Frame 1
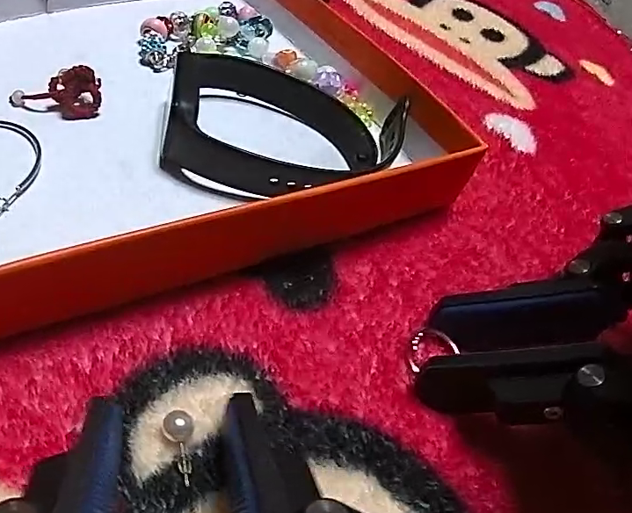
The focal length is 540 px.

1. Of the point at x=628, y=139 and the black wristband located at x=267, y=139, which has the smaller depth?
The black wristband located at x=267, y=139
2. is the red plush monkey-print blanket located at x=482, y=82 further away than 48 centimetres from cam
No
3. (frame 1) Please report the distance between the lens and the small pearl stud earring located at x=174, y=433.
12.1 centimetres
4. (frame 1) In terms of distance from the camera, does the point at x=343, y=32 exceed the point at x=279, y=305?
Yes
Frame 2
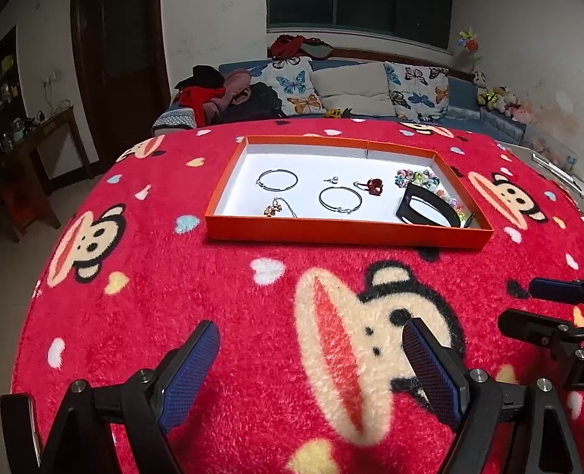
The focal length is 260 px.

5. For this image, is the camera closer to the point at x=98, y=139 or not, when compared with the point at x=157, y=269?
No
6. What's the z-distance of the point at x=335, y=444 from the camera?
12.0 centimetres
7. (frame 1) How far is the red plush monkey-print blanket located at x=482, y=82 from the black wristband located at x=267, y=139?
15.8 centimetres
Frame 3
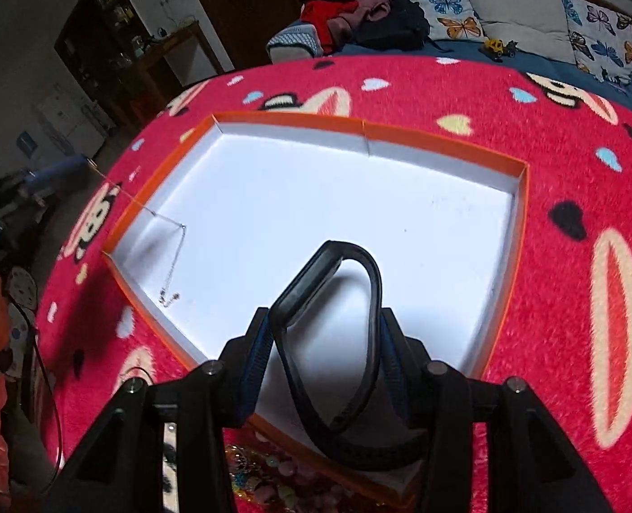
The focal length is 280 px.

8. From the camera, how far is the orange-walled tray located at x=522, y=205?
12.0 centimetres
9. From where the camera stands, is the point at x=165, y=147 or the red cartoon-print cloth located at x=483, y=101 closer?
The red cartoon-print cloth located at x=483, y=101
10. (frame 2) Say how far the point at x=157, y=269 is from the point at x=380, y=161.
33.3 centimetres
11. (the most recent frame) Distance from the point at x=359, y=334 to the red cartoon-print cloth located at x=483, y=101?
23.9 centimetres
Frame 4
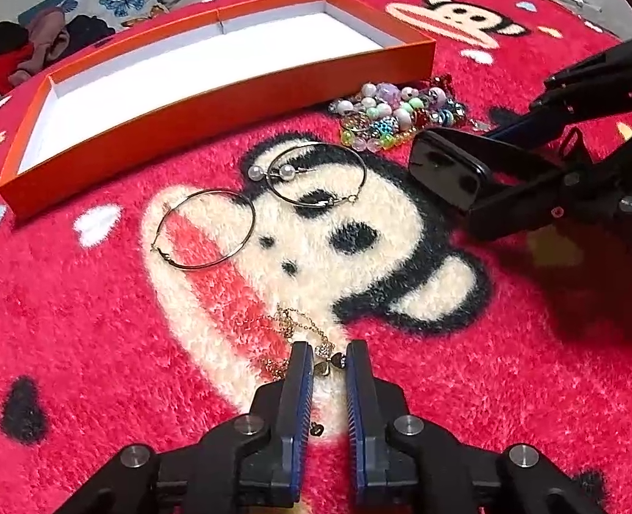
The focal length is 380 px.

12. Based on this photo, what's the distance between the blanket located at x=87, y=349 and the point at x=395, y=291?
13.0 centimetres
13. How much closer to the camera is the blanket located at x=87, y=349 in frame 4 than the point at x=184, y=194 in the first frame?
3.7 centimetres
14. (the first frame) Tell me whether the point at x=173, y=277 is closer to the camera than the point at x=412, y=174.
Yes
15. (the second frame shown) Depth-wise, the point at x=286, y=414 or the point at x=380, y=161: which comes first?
The point at x=286, y=414
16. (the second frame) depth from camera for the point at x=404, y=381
14.7 centimetres
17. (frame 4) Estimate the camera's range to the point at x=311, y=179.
18.3 centimetres
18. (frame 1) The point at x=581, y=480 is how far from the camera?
14.2 centimetres
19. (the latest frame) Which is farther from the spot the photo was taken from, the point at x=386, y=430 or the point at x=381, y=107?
The point at x=381, y=107
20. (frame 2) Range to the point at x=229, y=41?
149.3 centimetres
